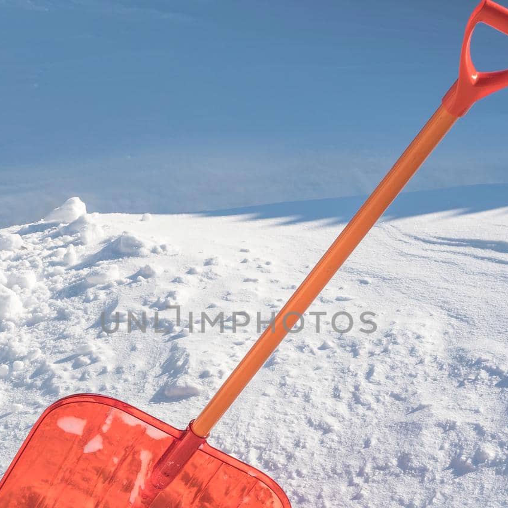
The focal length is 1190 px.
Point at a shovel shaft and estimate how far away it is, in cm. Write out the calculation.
Location: (325, 269)
Endpoints: (196, 433), (448, 111)
Apparent span = sqrt((448 - 196)^2 + (433 - 111)^2) = 409 px
Real span: about 62.4 cm
Depth = focal length * real span / apparent span = 1190 * 62.4 / 409 = 181.6 cm
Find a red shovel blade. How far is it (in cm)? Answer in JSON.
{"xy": [108, 501], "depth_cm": 197.0}
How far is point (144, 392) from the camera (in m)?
2.273
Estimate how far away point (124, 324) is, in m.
2.488
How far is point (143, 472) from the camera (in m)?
1.968
